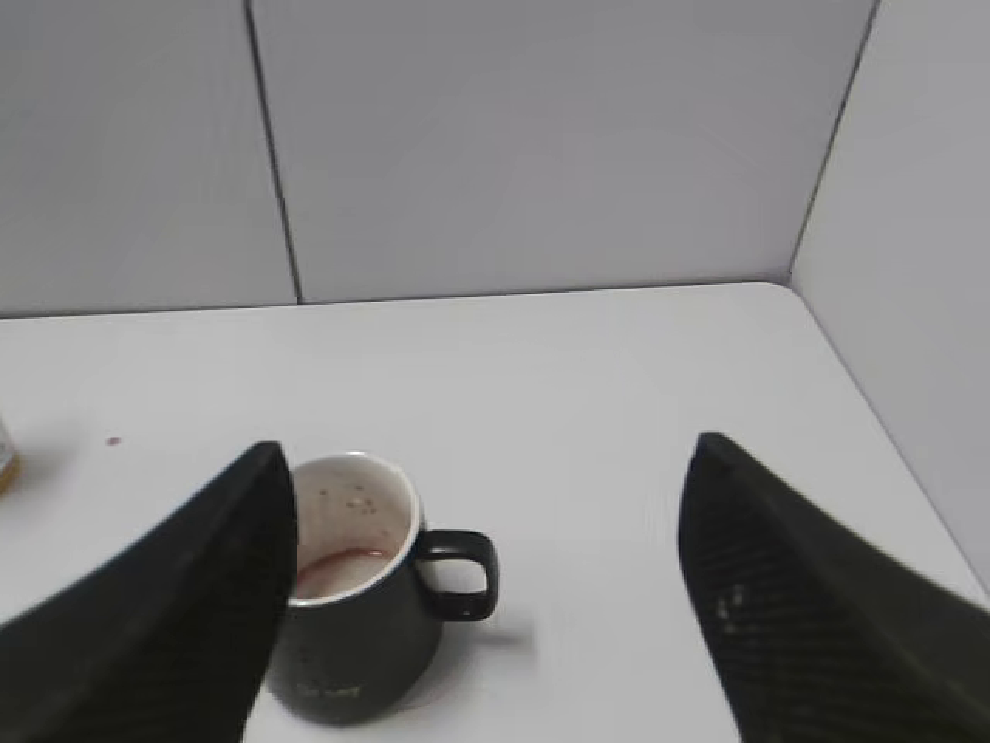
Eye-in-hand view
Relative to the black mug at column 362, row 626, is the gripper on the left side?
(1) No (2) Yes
1
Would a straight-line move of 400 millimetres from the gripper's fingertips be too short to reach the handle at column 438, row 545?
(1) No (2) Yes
1
